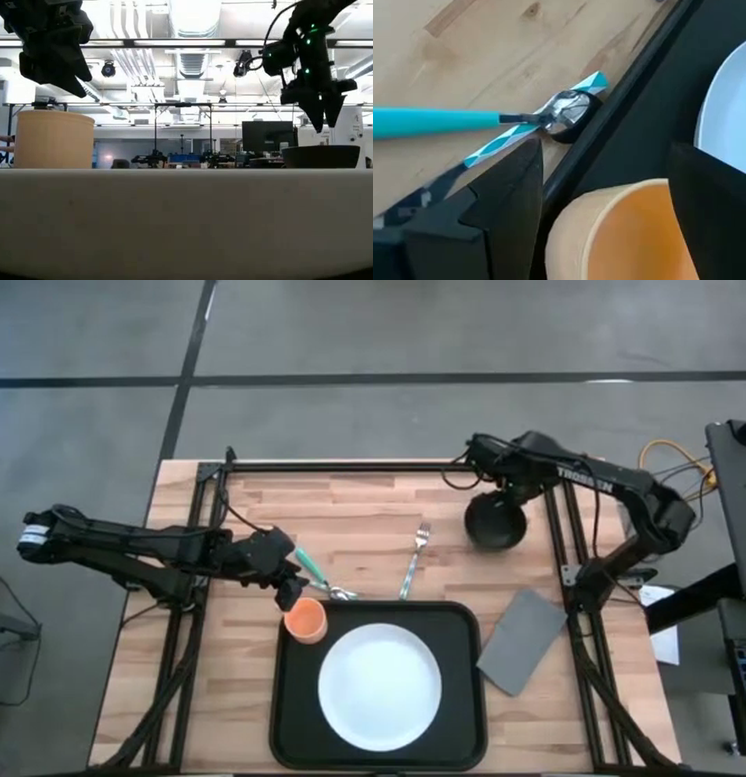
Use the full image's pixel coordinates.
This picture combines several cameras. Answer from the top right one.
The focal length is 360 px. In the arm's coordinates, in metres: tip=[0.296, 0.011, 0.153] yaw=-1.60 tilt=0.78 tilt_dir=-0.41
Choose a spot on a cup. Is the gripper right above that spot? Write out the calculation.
Cup: pixel (626, 234)
Going straight down, the gripper lands at: (511, 196)
Offset right in the picture ≈ 0.074 m
Offset up in the picture ≈ -0.025 m
Picture right, in the arm's axes = (cos(yaw), sin(yaw)) = (cos(-1.60), sin(-1.60)) = (-0.029, -1.000)
Picture up, in the arm's axes = (-sin(yaw), cos(yaw)) = (1.000, -0.029)
Move = offset right · picture right + offset up · picture up = 0.074 · (-0.029, -1.000) + (-0.025) · (1.000, -0.029) = (-0.027, -0.073) m
Target = tip + move = (0.296, 0.011) + (-0.027, -0.073) = (0.269, -0.062) m
Distance to move = √((-0.027)² + (-0.073)²) = 0.078 m
Lined up (within 0.02 m)? 0.078 ≥ 0.02, so no
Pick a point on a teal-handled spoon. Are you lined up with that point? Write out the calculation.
Teal-handled spoon: pixel (403, 123)
Going straight down, the gripper lands at: (511, 196)
Offset right in the picture ≈ -0.073 m
Offset up in the picture ≈ 0.041 m
Picture right, in the arm's axes = (cos(yaw), sin(yaw)) = (cos(-1.60), sin(-1.60)) = (-0.029, -1.000)
Picture up, in the arm's axes = (-sin(yaw), cos(yaw)) = (1.000, -0.029)
Move = offset right · picture right + offset up · picture up = -0.073 · (-0.029, -1.000) + 0.041 · (1.000, -0.029) = (0.043, 0.072) m
Target = tip + move = (0.296, 0.011) + (0.043, 0.072) = (0.339, 0.083) m
Distance to move = √(0.043² + 0.072²) = 0.084 m
Lined up (within 0.02 m)? 0.084 ≥ 0.02, so no
